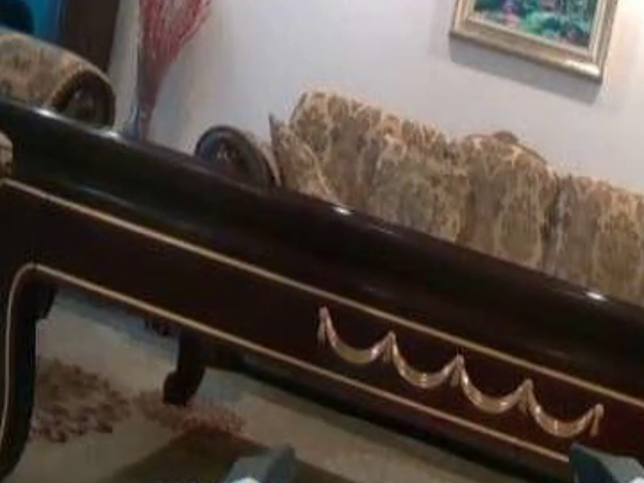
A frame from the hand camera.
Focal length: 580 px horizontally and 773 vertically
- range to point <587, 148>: 272 cm
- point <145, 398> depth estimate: 168 cm
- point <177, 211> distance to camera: 99 cm
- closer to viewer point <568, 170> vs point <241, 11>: point <568, 170>
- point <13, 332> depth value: 105 cm
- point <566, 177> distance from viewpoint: 253 cm
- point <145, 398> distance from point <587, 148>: 219 cm
